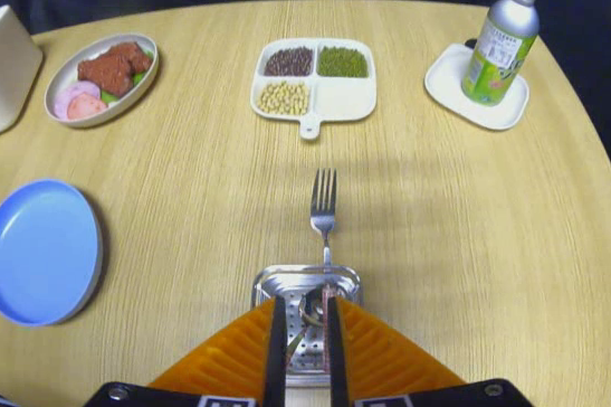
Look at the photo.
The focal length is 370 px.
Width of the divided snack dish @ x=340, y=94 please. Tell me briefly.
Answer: Around 16.1 centimetres, I'd say.
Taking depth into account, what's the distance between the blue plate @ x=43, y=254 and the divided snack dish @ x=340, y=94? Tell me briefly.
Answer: 44.5 centimetres
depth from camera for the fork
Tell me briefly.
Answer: Approximately 39.5 centimetres.
